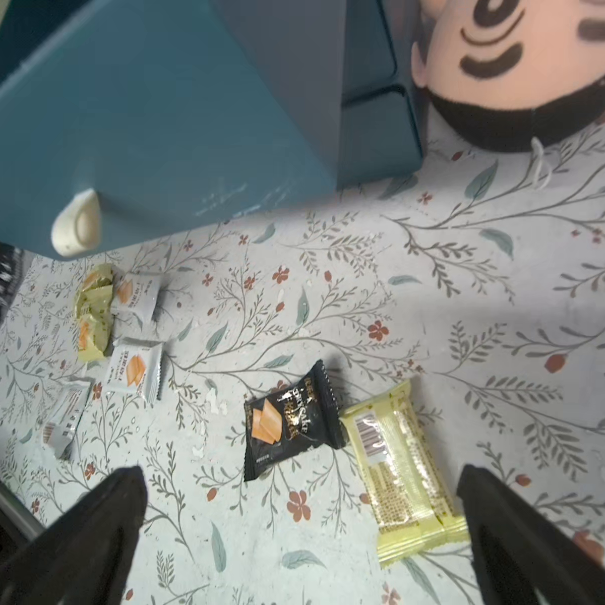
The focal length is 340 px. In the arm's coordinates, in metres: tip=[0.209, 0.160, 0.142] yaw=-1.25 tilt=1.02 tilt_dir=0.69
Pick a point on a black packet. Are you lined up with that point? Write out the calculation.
Black packet: pixel (303, 404)
Where the gripper would land, going straight down: (414, 482)
Gap right in the image ≈ -0.068 m
Gap up in the image ≈ 0.044 m
Image right, in the arm's axes = (cos(yaw), sin(yaw)) = (cos(-1.25), sin(-1.25)) = (0.315, -0.949)
Image up, in the arm's axes = (-sin(yaw), cos(yaw)) = (0.949, 0.315)
Move = gap right × image right + gap up × image up = -0.068 × (0.315, -0.949) + 0.044 × (0.949, 0.315) = (0.020, 0.078) m
Target = tip + move = (0.209, 0.160) + (0.020, 0.078) = (0.229, 0.238) m
Length of the move = √(0.020² + 0.078²) = 0.081 m
Lined up (within 0.02 m)? 0.081 ≥ 0.02, so no
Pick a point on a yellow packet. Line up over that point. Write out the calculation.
Yellow packet: pixel (411, 500)
Where the gripper would land, going straight down: (414, 482)
Gap right in the image ≈ -0.004 m
Gap up in the image ≈ -0.009 m
Image right, in the arm's axes = (cos(yaw), sin(yaw)) = (cos(-1.25), sin(-1.25)) = (0.315, -0.949)
Image up, in the arm's axes = (-sin(yaw), cos(yaw)) = (0.949, 0.315)
Move = gap right × image right + gap up × image up = -0.004 × (0.315, -0.949) + (-0.009) × (0.949, 0.315) = (-0.010, 0.001) m
Target = tip + move = (0.209, 0.160) + (-0.010, 0.001) = (0.199, 0.161) m
Length of the move = √((-0.010)² + 0.001²) = 0.010 m
Lined up already (within 0.02 m)? 0.010 < 0.02, so yes
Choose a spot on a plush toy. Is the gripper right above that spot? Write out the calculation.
Plush toy: pixel (528, 66)
Where the gripper would land, going straight down: (414, 482)
Gap right in the image ≈ 0.100 m
Gap up in the image ≈ 0.183 m
Image right, in the arm's axes = (cos(yaw), sin(yaw)) = (cos(-1.25), sin(-1.25)) = (0.315, -0.949)
Image up, in the arm's axes = (-sin(yaw), cos(yaw)) = (0.949, 0.315)
Move = gap right × image right + gap up × image up = 0.100 × (0.315, -0.949) + 0.183 × (0.949, 0.315) = (0.205, -0.037) m
Target = tip + move = (0.209, 0.160) + (0.205, -0.037) = (0.414, 0.123) m
Length of the move = √(0.205² + (-0.037)²) = 0.208 m
Lined up (within 0.02 m)? 0.208 ≥ 0.02, so no
